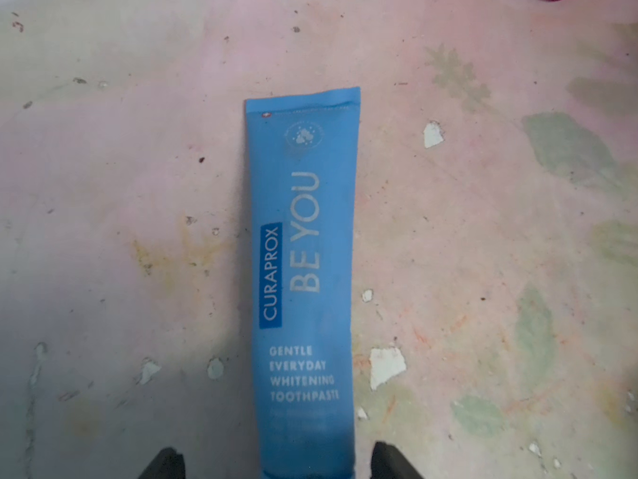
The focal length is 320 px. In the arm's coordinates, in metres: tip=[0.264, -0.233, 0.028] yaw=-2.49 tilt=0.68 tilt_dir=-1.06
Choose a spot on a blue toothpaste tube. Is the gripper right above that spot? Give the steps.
Blue toothpaste tube: at (301, 129)
Going straight down, the gripper lands at: (272, 433)
Gap right in the picture ~ 0.008 m
Gap up in the picture ~ 0.098 m
Picture right, in the arm's axes = (cos(yaw), sin(yaw)) = (cos(-2.49), sin(-2.49)) = (-0.795, -0.606)
Picture up, in the arm's axes = (-sin(yaw), cos(yaw)) = (0.606, -0.795)
Move = gap right * picture right + gap up * picture up = 0.008 * (-0.795, -0.606) + 0.098 * (0.606, -0.795) = (0.053, -0.083) m
Goal = tip + move = (0.264, -0.233) + (0.053, -0.083) = (0.317, -0.316) m
Length of the move = sqrt(0.053**2 + (-0.083)**2) = 0.098 m
Lined up (within 0.02 m)? 0.098 >= 0.02, so no
